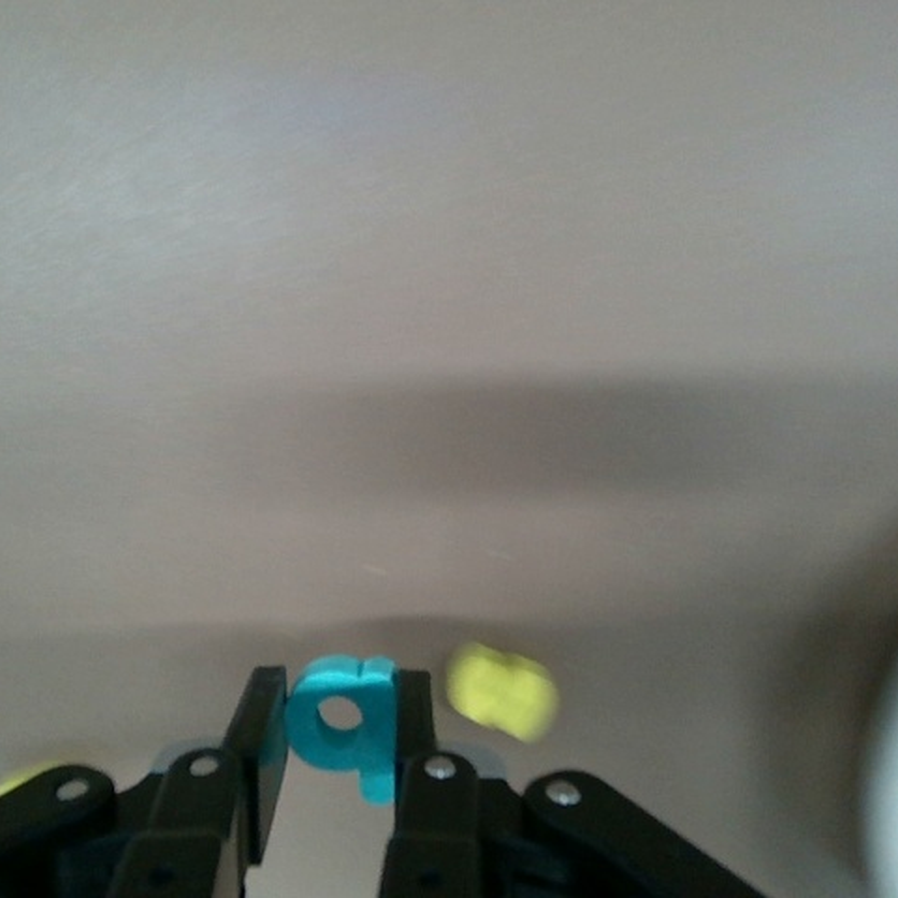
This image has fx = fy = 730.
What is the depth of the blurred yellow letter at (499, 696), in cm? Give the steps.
Physical size ≈ 2.2 cm
Endpoints: (488, 726), (516, 653)
Size in pixels = √((516 - 488)² + (726 - 653)²) = 78 px
Distance from the camera = focal length × physical size / size in pixels = 730 × 2.2 / 78 = 20.6 cm
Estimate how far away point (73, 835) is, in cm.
10.3
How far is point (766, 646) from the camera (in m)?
0.202
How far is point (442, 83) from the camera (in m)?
0.175
